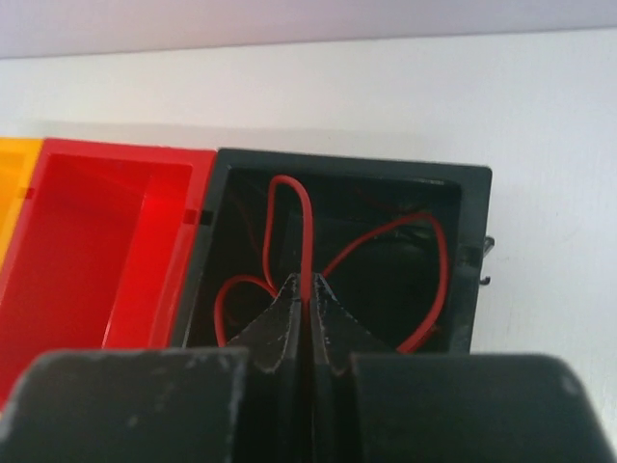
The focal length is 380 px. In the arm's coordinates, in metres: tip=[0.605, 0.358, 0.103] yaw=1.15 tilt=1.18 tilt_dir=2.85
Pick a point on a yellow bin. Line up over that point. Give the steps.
Yellow bin: at (17, 151)
Spot straight below the gripper: (348, 300)
Offset right in the picture: about -0.184 m
Offset up in the picture: about 0.088 m
Picture right, in the arm's axes = (cos(yaw), sin(yaw)) = (cos(1.15), sin(1.15)) = (0.408, 0.913)
Picture up, in the arm's axes = (-sin(yaw), cos(yaw)) = (-0.913, 0.408)
Move = offset right * picture right + offset up * picture up = -0.184 * (0.408, 0.913) + 0.088 * (-0.913, 0.408) = (-0.155, -0.132) m
Goal = tip + move = (0.605, 0.358) + (-0.155, -0.132) = (0.450, 0.226) m
Distance to move = sqrt((-0.155)^2 + (-0.132)^2) = 0.204 m
Lined up already (within 0.02 m)? 0.204 >= 0.02, so no
